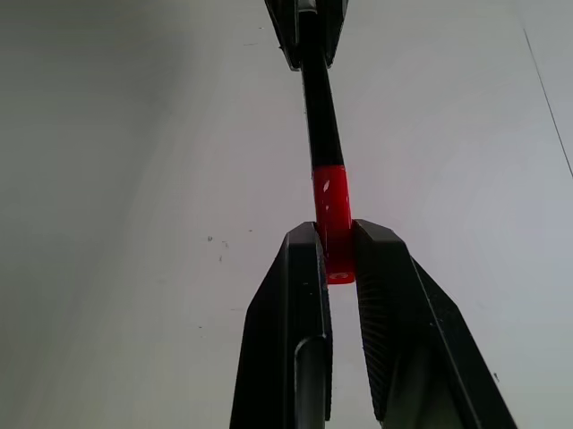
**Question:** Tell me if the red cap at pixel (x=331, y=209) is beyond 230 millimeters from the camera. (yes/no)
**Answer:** no

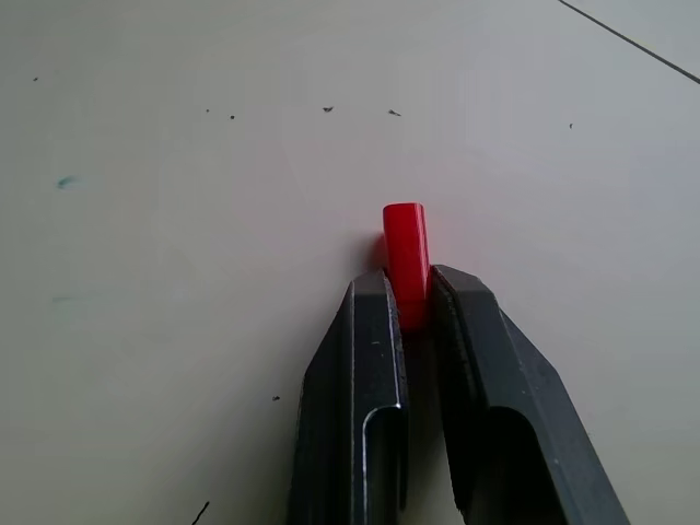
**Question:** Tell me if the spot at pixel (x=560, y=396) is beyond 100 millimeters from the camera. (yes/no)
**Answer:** no

